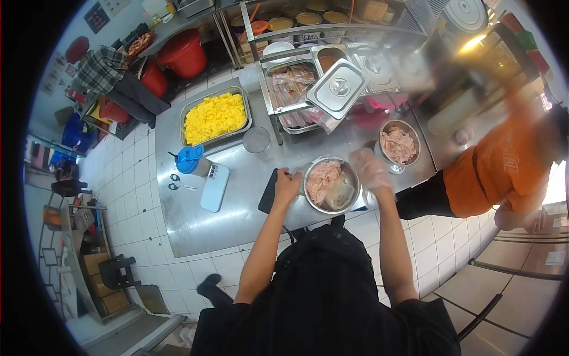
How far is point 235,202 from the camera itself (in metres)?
0.616

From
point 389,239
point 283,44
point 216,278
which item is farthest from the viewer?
point 216,278

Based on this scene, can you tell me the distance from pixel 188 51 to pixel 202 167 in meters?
1.498

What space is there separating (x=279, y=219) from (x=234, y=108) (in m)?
0.452

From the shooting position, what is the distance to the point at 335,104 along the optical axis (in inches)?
16.90

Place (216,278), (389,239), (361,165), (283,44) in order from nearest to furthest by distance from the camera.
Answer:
(389,239)
(361,165)
(283,44)
(216,278)

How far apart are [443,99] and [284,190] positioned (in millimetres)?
793

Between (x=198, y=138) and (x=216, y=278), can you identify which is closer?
(x=198, y=138)

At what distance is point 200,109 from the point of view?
2.015 ft

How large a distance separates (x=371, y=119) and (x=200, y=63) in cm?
177.9

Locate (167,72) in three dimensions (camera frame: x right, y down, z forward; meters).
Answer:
(-1.427, -1.080, 1.243)

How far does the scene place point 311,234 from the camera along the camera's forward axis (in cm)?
52.0

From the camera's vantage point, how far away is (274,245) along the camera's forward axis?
1.402 feet

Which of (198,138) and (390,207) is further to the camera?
(198,138)

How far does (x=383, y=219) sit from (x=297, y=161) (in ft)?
1.355

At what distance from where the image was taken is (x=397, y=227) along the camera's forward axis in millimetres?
380

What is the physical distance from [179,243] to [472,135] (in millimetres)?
1503

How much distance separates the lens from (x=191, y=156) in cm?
48.7

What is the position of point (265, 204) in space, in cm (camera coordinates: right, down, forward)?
(-13.1, 9.3, 59.6)

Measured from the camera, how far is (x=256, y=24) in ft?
4.406

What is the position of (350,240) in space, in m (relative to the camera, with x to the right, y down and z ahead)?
(0.138, 0.192, 0.514)

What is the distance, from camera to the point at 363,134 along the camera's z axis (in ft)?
2.451
